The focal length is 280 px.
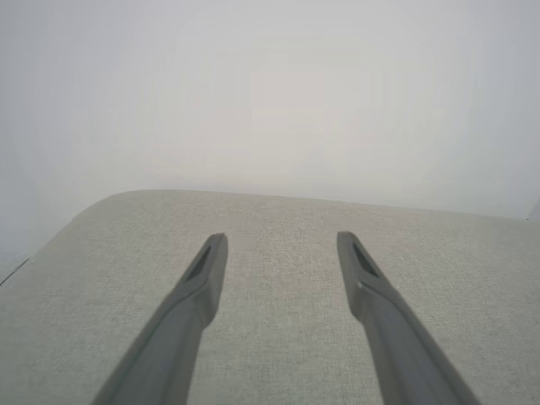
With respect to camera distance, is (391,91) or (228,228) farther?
(391,91)

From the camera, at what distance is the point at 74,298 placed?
0.278m

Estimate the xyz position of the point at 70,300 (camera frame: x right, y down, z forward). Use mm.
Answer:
(-194, 95, 277)

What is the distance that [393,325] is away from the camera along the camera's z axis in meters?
0.069

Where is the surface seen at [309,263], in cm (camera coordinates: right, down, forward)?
(4.6, 7.1, 32.3)

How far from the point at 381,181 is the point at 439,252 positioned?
12.53 inches

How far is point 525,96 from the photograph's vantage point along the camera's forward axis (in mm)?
543

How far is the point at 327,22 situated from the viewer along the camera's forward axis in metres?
0.458

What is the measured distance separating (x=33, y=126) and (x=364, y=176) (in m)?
0.722

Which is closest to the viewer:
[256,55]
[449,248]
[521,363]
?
[521,363]

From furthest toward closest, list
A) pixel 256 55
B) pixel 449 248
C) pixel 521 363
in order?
pixel 256 55 → pixel 449 248 → pixel 521 363

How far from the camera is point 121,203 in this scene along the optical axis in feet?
1.447

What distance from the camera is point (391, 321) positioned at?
0.229 feet

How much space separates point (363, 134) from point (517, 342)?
0.445 m

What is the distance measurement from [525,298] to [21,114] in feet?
2.925

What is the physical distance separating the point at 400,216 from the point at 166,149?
0.486 meters

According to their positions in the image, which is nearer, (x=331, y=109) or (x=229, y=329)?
(x=229, y=329)

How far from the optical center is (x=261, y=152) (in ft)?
1.993

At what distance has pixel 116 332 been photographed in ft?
0.808

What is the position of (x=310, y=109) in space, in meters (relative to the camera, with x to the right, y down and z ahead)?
(0.082, -0.190, 0.560)

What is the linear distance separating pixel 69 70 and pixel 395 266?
652 millimetres

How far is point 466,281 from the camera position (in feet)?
1.005
